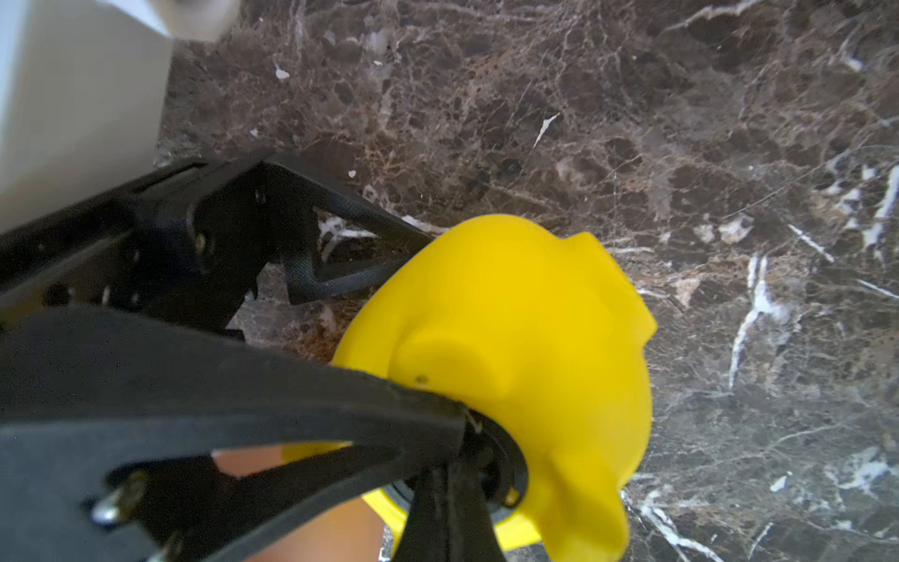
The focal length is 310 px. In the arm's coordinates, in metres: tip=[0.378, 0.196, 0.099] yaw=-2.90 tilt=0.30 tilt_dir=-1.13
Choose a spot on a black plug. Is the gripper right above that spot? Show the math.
Black plug: pixel (505, 468)
Where the gripper would land: (459, 347)
Error right in the image ≈ 0.016 m
Error up in the image ≈ 0.005 m, after correcting for the viewing angle (in raw pixels, the point is below the landing spot)
Image right, in the arm's axes = (cos(yaw), sin(yaw)) = (cos(-2.90), sin(-2.90)) = (-0.971, -0.239)
Image up, in the arm's axes = (-sin(yaw), cos(yaw)) = (0.239, -0.971)
Move = error right × image right + error up × image up = 0.016 × (-0.971, -0.239) + 0.005 × (0.239, -0.971) = (-0.014, -0.009) m
Target = tip + move = (0.378, 0.196) + (-0.014, -0.009) = (0.364, 0.187) m
Length of the move = √((-0.014)² + (-0.009)²) = 0.017 m
Lined up (within 0.02 m)? 0.017 < 0.02, so yes
